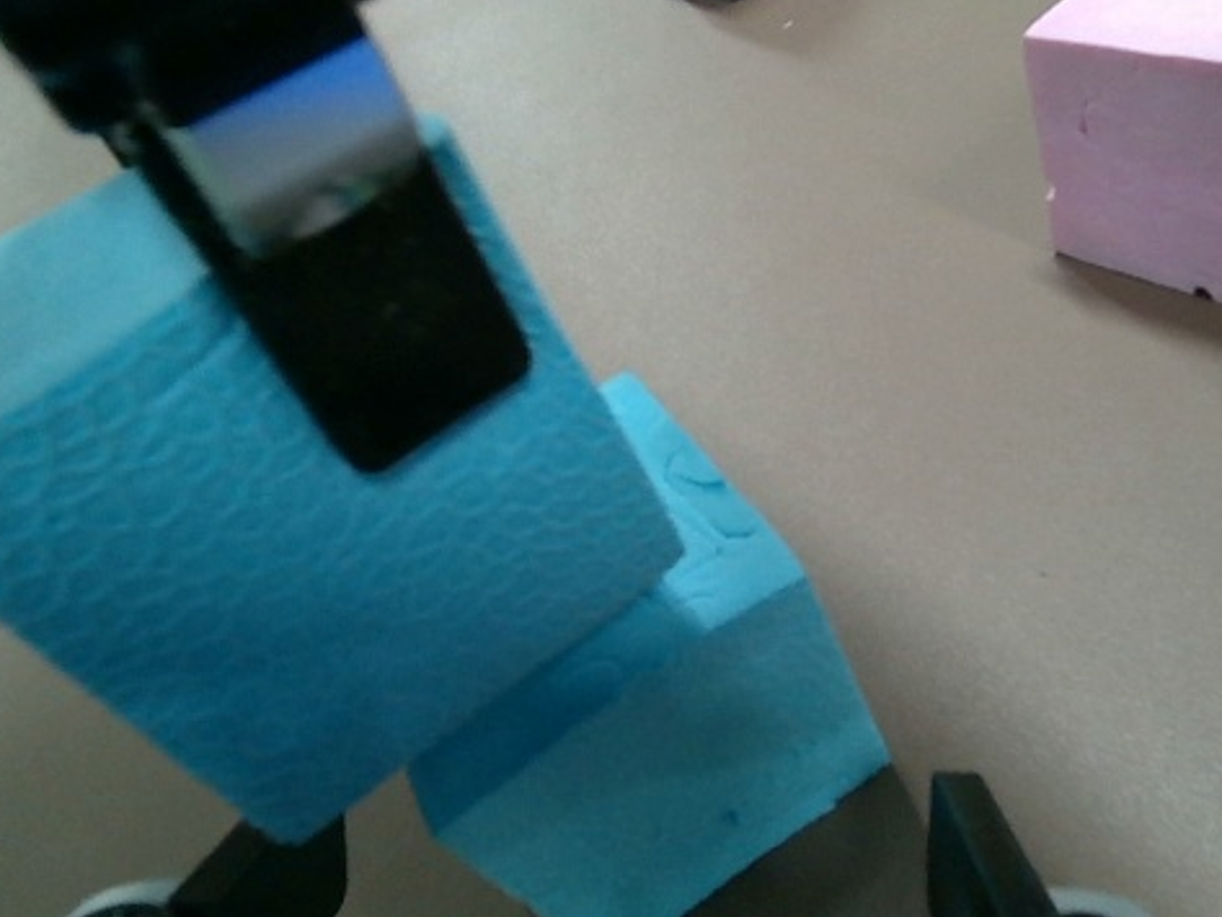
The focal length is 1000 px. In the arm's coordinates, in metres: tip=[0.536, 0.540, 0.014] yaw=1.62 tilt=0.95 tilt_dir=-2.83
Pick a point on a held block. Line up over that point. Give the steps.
Held block: pixel (269, 556)
Going straight down, the gripper lands at: (645, 791)
Error right in the picture ≈ -0.005 m
Error up in the picture ≈ -0.013 m (measured in the arm's xy plane; from this camera angle, the point appears above the landing spot)
Picture right, in the arm's axes = (cos(yaw), sin(yaw)) = (cos(1.62), sin(1.62)) = (-0.049, 0.999)
Picture up, in the arm's axes = (-sin(yaw), cos(yaw)) = (-0.999, -0.049)
Move = error right × picture right + error up × picture up = -0.005 × (-0.049, 0.999) + (-0.013) × (-0.999, -0.049) = (0.013, -0.004) m
New position = tip + move = (0.536, 0.540) + (0.013, -0.004) = (0.549, 0.536) m
Distance to move = √(0.013² + (-0.004)²) = 0.014 m
Lined up already (within 0.02 m)? 0.014 < 0.02, so yes
